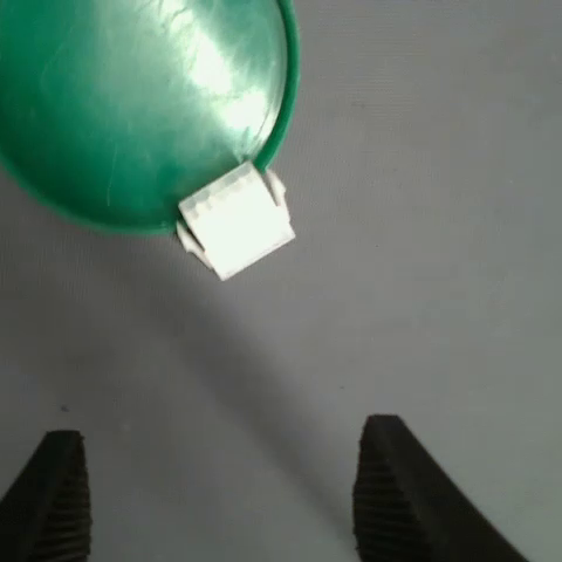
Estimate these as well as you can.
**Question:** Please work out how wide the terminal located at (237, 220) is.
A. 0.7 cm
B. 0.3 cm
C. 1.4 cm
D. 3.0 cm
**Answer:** D

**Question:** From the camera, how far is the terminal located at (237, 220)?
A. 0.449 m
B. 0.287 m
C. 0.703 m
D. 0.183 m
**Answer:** D

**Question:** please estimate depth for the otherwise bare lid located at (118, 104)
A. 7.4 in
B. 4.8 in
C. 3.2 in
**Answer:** A

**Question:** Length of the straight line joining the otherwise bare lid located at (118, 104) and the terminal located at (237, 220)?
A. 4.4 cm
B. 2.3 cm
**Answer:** A

